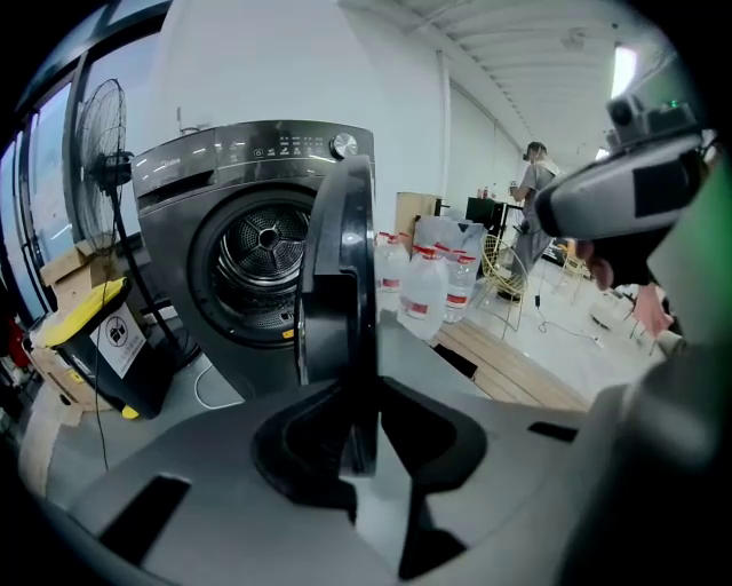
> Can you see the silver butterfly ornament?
no
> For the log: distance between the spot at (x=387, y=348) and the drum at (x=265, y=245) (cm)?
78.9 centimeters
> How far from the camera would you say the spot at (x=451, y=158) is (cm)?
147.1 centimeters
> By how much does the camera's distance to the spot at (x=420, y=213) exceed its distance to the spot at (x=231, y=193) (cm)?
128.4 centimeters
